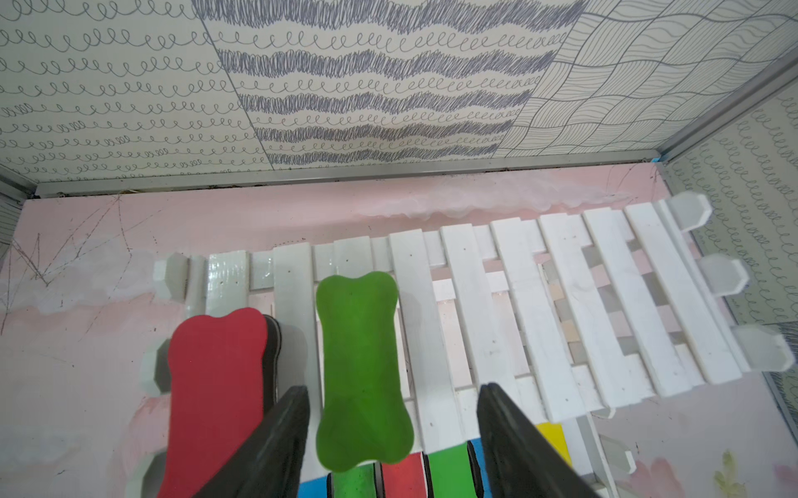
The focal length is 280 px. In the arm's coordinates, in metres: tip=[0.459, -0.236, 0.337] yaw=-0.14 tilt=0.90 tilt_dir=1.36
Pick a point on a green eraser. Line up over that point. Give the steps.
Green eraser: pixel (367, 426)
Where the gripper would land: (391, 397)
Gap right in the picture ≈ -0.009 m
Gap up in the picture ≈ -0.008 m
Picture right, in the arm's axes = (cos(yaw), sin(yaw)) = (cos(-0.14), sin(-0.14)) = (0.990, -0.140)
Picture up, in the arm's axes = (-sin(yaw), cos(yaw)) = (0.140, 0.990)
Move = gap right × picture right + gap up × picture up = -0.009 × (0.990, -0.140) + (-0.008) × (0.140, 0.990) = (-0.010, -0.007) m
Goal = tip + move = (0.459, -0.236) + (-0.010, -0.007) = (0.449, -0.243) m
Length of the move = √((-0.010)² + (-0.007)²) = 0.012 m
Lined up to begin with (within 0.02 m)? 0.012 < 0.02, so yes
